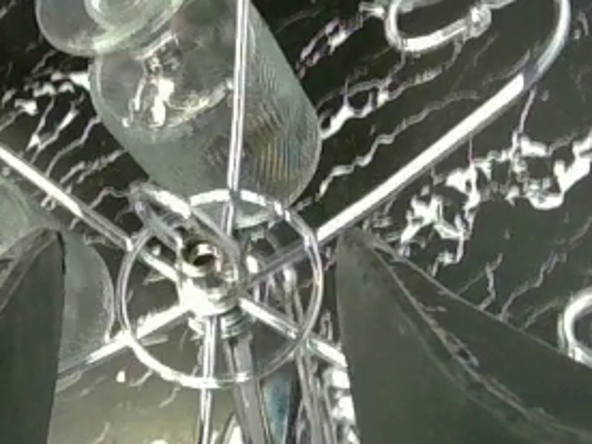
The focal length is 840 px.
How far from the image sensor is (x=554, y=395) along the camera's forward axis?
0.264ft

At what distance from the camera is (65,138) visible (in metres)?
0.654

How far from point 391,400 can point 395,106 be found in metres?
0.524

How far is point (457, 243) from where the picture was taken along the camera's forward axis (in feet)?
1.867

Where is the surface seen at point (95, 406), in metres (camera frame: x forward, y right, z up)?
(0.557, -0.133, -0.121)

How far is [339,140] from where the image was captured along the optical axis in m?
0.615

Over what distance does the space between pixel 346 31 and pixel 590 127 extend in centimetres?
19.3

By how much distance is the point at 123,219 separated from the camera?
24.16 inches

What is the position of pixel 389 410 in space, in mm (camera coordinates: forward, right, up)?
(113, 12, -24)

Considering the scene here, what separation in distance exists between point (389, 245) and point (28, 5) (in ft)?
1.298

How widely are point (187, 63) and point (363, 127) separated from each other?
35.8cm

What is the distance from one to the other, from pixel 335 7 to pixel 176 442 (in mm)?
353

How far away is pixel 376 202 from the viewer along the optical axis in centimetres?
57.5

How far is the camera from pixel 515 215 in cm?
57.1

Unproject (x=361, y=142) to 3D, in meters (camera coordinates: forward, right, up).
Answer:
(0.611, 0.046, 0.058)

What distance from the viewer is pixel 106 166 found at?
636mm

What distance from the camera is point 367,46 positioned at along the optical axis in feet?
2.125
